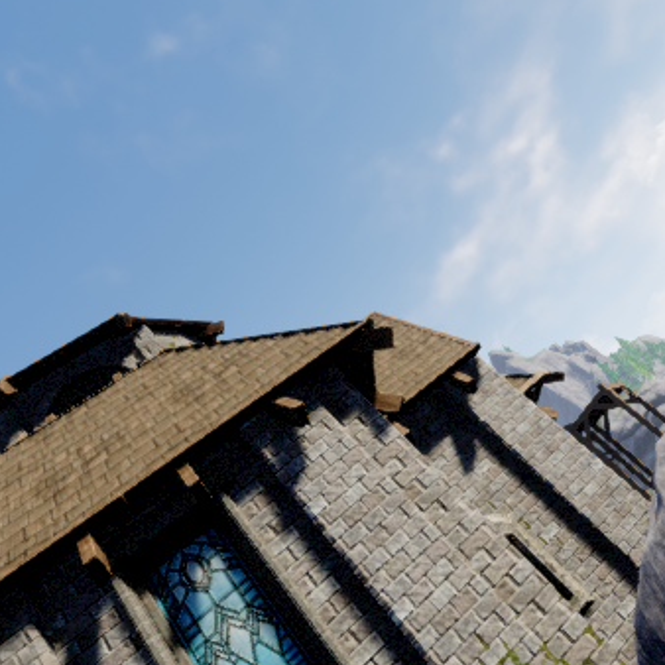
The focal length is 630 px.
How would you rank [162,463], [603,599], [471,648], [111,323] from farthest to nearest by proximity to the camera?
[111,323]
[603,599]
[162,463]
[471,648]

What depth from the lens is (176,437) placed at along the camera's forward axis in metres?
8.19

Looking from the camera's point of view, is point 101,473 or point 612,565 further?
point 612,565

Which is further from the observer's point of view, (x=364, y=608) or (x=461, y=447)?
(x=461, y=447)

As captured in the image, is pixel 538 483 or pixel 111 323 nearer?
pixel 538 483

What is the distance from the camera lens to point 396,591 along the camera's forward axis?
6806mm

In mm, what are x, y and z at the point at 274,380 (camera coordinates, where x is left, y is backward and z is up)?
(713, -8340, -631)

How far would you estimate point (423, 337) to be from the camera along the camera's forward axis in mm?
12842

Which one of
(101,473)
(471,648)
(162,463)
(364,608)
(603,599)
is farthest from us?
(603,599)

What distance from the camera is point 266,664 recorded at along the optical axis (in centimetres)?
694

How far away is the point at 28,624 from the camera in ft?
23.4

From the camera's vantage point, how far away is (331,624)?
691 cm

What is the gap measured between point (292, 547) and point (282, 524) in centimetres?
31

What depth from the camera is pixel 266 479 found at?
7.97 metres

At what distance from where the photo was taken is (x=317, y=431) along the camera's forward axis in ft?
26.3

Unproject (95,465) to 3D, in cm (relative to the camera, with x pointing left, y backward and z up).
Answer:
(299, -857, -171)

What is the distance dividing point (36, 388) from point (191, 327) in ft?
11.3

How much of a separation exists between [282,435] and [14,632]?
3361mm

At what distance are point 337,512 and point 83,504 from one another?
2945mm

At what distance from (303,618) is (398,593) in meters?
1.06

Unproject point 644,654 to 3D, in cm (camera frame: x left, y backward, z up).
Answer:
(-332, -648, -342)

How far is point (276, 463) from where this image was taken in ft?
25.7

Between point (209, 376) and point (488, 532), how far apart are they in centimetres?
451
